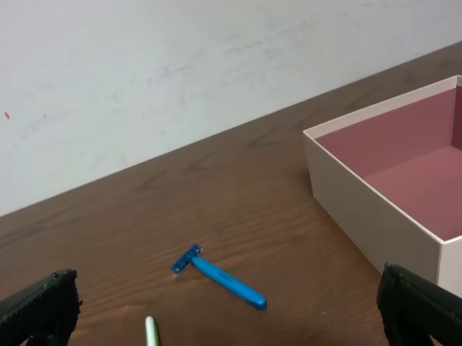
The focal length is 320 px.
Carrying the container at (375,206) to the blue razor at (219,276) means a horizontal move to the left in the frame.
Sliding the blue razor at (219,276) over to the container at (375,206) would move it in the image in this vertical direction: up.
